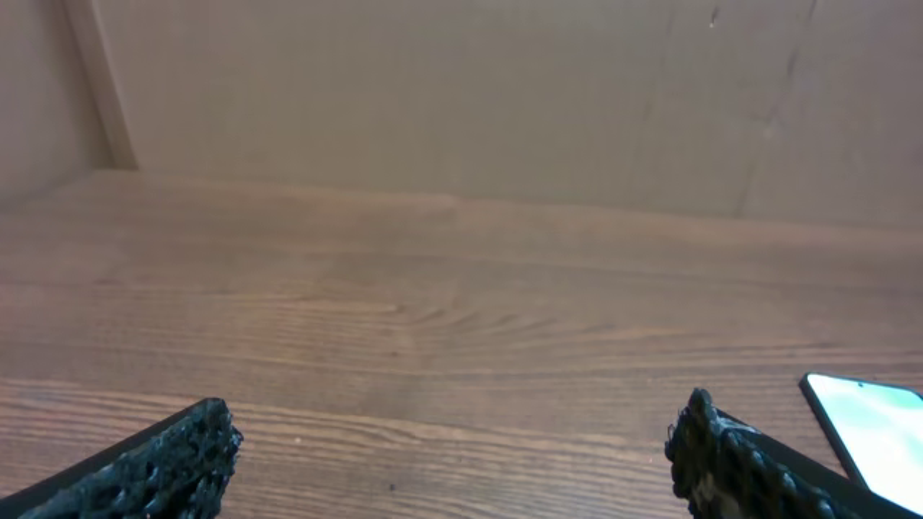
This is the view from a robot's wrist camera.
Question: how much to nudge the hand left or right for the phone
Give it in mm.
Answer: right: 275 mm

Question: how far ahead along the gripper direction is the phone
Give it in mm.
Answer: 166 mm

